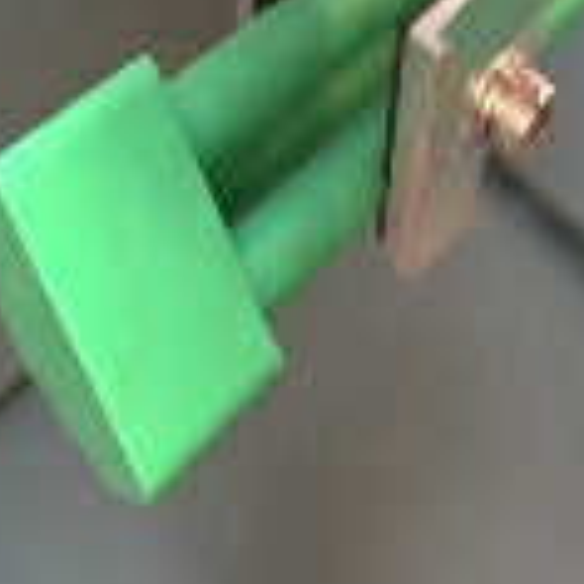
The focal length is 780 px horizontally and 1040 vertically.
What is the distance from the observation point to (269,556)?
0.281m

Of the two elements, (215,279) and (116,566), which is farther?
(116,566)

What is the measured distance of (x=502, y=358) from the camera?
1.047 ft

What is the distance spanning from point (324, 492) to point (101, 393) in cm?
19.5

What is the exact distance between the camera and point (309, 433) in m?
0.303

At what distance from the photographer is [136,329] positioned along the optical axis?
0.361 feet

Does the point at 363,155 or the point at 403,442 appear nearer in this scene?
the point at 363,155

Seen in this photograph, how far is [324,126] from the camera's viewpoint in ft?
0.478

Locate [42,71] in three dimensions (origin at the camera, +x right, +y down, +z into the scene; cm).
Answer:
(-9.6, -6.3, 29.8)

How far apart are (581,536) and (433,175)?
7.67 inches

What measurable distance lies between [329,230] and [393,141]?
0.055ft

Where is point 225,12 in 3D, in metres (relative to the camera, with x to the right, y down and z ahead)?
(-0.029, -0.091, 0.338)

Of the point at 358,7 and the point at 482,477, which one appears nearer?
the point at 358,7

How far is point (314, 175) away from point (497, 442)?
0.189m

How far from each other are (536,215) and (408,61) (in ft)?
0.812

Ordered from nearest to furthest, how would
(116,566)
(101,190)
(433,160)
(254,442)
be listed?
(101,190)
(433,160)
(116,566)
(254,442)

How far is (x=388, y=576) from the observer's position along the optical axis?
278 millimetres

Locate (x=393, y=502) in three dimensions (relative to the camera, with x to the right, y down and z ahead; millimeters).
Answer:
(38, 60, 291)

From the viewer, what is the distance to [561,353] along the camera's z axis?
0.321 metres

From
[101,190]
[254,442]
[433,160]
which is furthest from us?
[254,442]

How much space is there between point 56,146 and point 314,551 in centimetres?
20.0

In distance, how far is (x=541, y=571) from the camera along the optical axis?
0.921 ft

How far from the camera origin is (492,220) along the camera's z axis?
35.1 cm
